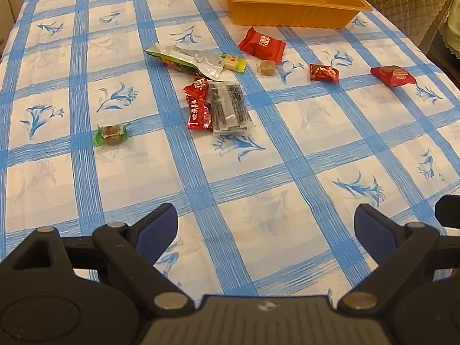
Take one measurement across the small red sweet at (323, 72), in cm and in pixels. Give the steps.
Actual size ≈ 4.7 cm
Edges: (309, 71), (339, 75)
Apparent size = √((339 - 309)² + (75 - 71)²) = 30 px
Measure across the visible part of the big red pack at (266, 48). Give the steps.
Actual size ≈ 6.6 cm
Edges: (244, 38), (282, 55)
Apparent size = √((282 - 244)² + (55 - 38)²) = 42 px
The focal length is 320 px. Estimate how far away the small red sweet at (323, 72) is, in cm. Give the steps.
Depth = focal length · actual size / apparent size = 320 · 4.7 / 30 = 50.1 cm
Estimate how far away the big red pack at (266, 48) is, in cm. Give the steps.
Depth = focal length · actual size / apparent size = 320 · 6.6 / 42 = 50.3 cm
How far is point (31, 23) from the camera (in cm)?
47.7
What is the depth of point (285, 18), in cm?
55.0
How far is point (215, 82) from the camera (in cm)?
41.4
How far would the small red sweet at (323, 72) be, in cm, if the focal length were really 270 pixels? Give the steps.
Depth = focal length · actual size / apparent size = 270 · 4.7 / 30 = 42.3 cm
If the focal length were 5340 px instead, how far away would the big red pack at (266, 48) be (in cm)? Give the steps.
Depth = focal length · actual size / apparent size = 5340 · 6.6 / 42 = 839.1 cm
